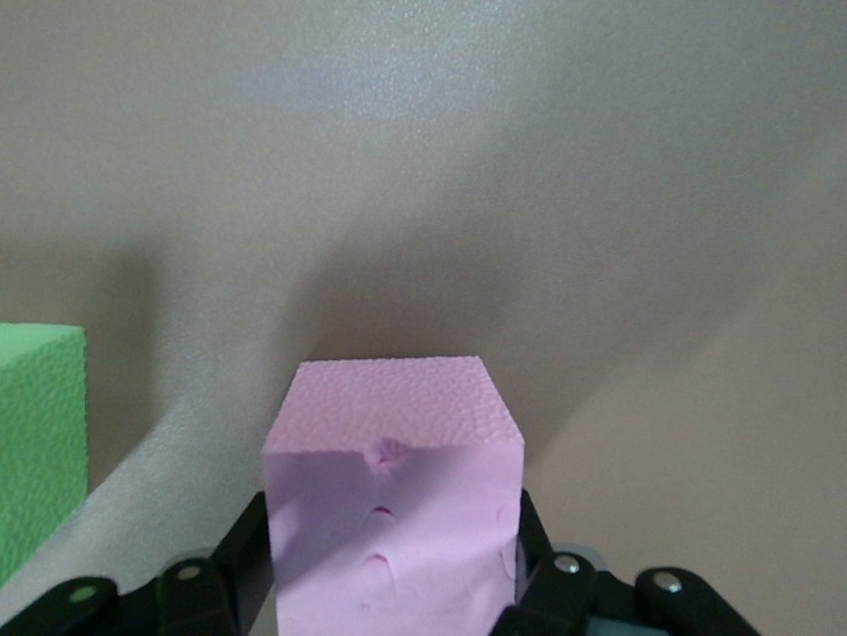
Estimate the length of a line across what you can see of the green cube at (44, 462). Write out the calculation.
Real span ≈ 6.3 cm
Endpoints: (44, 325), (44, 541)
Apparent span = 541 − 325 = 216 px
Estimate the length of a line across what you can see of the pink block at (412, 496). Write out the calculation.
Real span ≈ 5.8 cm
Endpoints: (267, 496), (519, 496)
Apparent span = 519 − 267 = 252 px
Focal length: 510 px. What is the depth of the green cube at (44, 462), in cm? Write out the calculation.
Depth = focal length × real span / apparent span = 510 × 6.3 / 216 = 14.9 cm
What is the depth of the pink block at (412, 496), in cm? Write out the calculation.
Depth = focal length × real span / apparent span = 510 × 5.8 / 252 = 11.7 cm
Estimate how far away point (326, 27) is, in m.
0.146
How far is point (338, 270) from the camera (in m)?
0.163
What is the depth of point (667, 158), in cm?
16.6
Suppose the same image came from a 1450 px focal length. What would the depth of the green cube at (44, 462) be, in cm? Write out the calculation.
Depth = focal length × real span / apparent span = 1450 × 6.3 / 216 = 42.3 cm
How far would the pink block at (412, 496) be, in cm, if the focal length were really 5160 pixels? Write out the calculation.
Depth = focal length × real span / apparent span = 5160 × 5.8 / 252 = 118.8 cm
